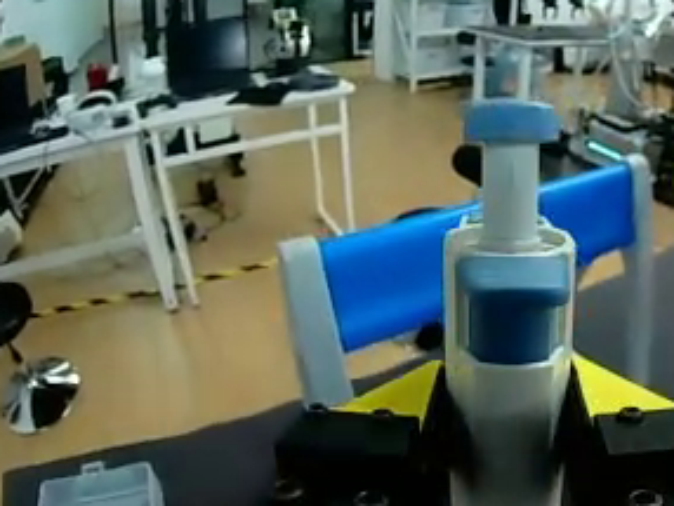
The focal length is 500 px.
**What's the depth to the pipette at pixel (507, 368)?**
I'd estimate 8.7cm.

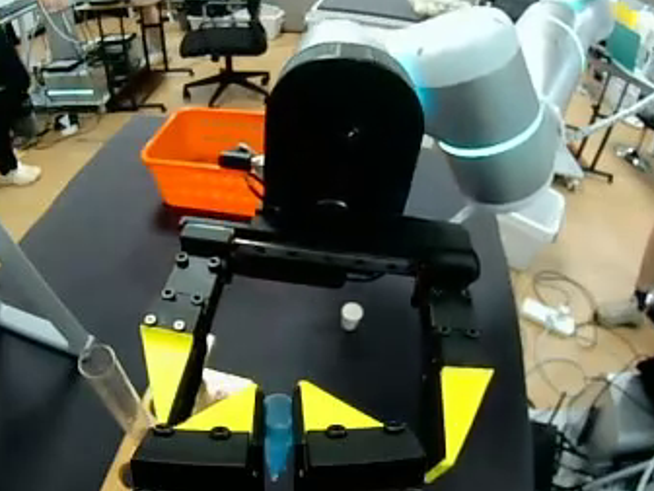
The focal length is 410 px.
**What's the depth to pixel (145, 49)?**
I'd estimate 259.3cm.

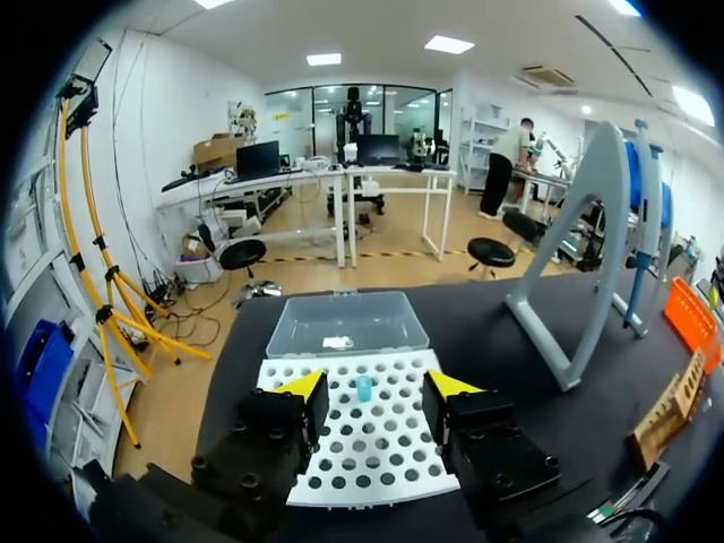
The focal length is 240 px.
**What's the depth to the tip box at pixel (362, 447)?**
I'd estimate 11.4cm.

